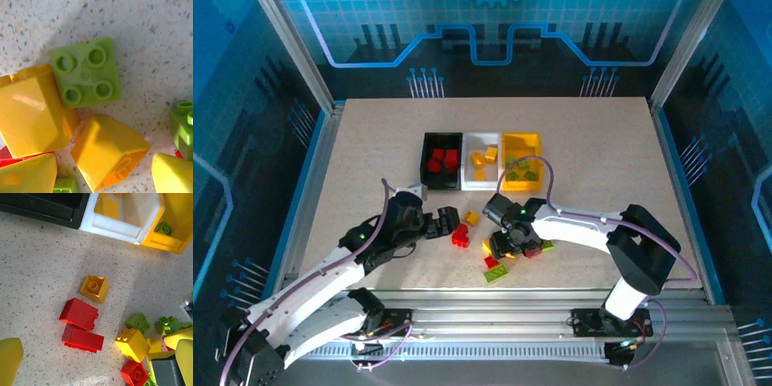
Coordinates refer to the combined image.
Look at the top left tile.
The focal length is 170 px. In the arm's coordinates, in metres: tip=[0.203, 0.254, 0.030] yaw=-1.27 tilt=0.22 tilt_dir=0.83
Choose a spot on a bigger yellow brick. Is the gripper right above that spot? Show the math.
Bigger yellow brick: at (29, 111)
Going straight down, the gripper lands at: (104, 161)
Gap right in the picture ≈ -0.035 m
Gap up in the picture ≈ 0.032 m
Picture right, in the arm's axes = (cos(yaw), sin(yaw)) = (cos(-1.27), sin(-1.27)) = (0.296, -0.955)
Picture up, in the arm's axes = (-sin(yaw), cos(yaw)) = (0.955, 0.296)
Move = gap right × picture right + gap up × picture up = -0.035 × (0.296, -0.955) + 0.032 × (0.955, 0.296) = (0.020, 0.043) m
Target = tip + move = (0.203, 0.254) + (0.020, 0.043) = (0.223, 0.297) m
Length of the move = √(0.020² + 0.043²) = 0.047 m
Lined up (within 0.02 m)? 0.047 ≥ 0.02, so no
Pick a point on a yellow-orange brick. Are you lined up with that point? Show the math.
Yellow-orange brick: at (107, 151)
Going straight down, the gripper lands at: (104, 161)
Gap right in the picture ≈ 0.003 m
Gap up in the picture ≈ 0.009 m
Picture right, in the arm's axes = (cos(yaw), sin(yaw)) = (cos(-1.27), sin(-1.27)) = (0.296, -0.955)
Picture up, in the arm's axes = (-sin(yaw), cos(yaw)) = (0.955, 0.296)
Move = gap right × picture right + gap up × picture up = 0.003 × (0.296, -0.955) + 0.009 × (0.955, 0.296) = (0.009, 0.000) m
Target = tip + move = (0.203, 0.254) + (0.009, 0.000) = (0.212, 0.254) m
Length of the move = √(0.009² + 0.000²) = 0.009 m
Lined up (within 0.02 m)? 0.009 < 0.02, so yes
